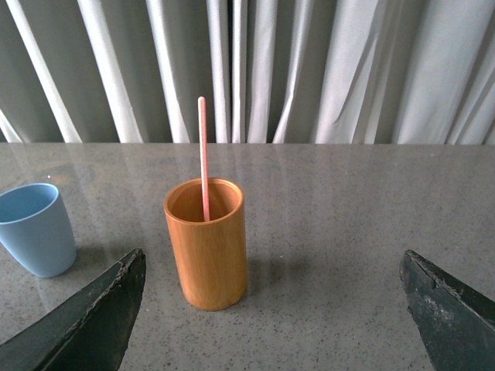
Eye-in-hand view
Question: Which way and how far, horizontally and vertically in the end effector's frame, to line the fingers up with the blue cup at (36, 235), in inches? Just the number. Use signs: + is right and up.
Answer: (-9.7, -5.9)

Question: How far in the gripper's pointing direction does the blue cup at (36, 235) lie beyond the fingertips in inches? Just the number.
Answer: 7.7

